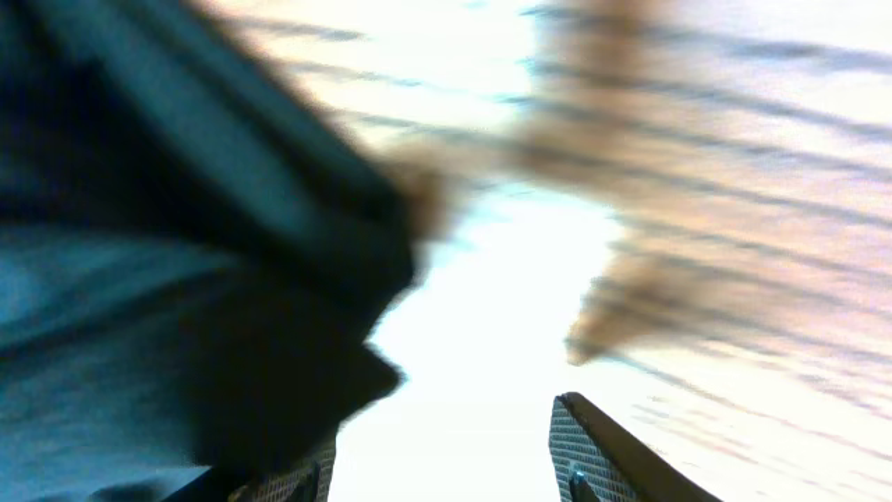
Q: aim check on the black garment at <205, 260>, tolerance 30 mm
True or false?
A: False
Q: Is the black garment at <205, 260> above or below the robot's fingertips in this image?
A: Above
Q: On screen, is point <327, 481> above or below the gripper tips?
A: Below
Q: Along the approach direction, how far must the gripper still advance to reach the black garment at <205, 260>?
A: Roughly 14 mm
